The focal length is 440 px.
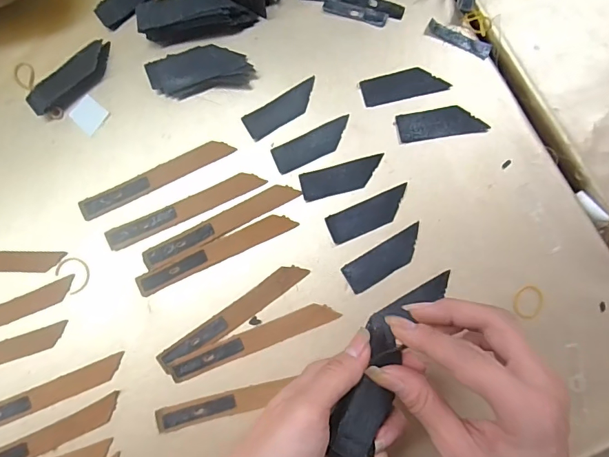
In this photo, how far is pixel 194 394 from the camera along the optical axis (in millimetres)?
324

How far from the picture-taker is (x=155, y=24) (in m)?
0.35

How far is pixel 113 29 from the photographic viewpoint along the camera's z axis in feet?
1.22

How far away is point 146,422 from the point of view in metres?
0.32

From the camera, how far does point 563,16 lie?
34.6 cm

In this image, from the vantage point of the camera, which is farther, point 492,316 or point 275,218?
point 275,218

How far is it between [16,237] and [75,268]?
0.05 m

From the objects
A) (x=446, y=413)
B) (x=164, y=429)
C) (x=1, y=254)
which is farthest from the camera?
(x=1, y=254)

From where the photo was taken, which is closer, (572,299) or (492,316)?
(492,316)

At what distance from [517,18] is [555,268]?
0.20 m

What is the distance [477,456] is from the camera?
223 millimetres

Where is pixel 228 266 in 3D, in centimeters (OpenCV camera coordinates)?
(-5.8, 2.9, 33.6)

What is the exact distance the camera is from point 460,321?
9.54 inches

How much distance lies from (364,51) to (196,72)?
13.6 centimetres

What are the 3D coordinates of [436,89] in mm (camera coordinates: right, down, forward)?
(104, -110, 348)

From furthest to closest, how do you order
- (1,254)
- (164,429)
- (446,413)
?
(1,254)
(164,429)
(446,413)

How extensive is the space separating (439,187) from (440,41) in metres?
0.12

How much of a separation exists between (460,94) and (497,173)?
0.07 metres

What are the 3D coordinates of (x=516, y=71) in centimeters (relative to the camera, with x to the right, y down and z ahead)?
(16.6, -12.3, 34.5)

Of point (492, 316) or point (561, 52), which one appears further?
point (561, 52)

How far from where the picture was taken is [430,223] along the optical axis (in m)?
0.33

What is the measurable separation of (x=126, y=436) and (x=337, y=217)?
0.737 ft

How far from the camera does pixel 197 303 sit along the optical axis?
33.4 centimetres
